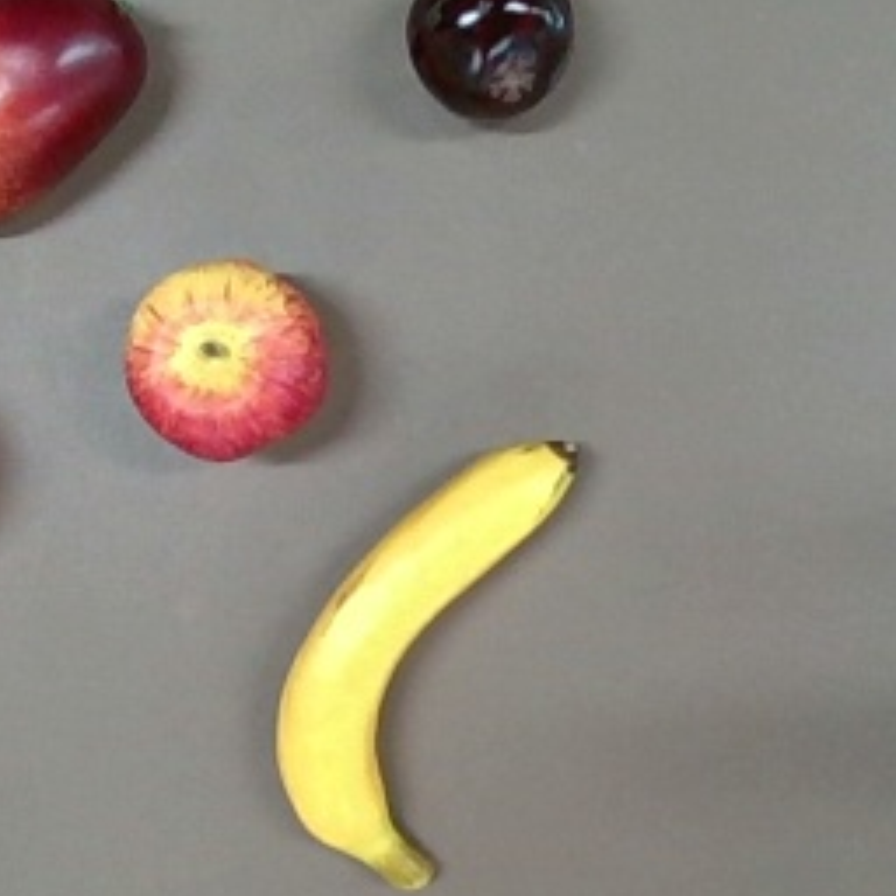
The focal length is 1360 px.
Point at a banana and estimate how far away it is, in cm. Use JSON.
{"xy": [344, 666], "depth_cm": 52.3}
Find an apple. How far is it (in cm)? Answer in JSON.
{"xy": [225, 362], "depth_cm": 48.4}
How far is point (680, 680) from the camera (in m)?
0.557
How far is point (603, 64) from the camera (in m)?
0.526
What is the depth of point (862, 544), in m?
0.547
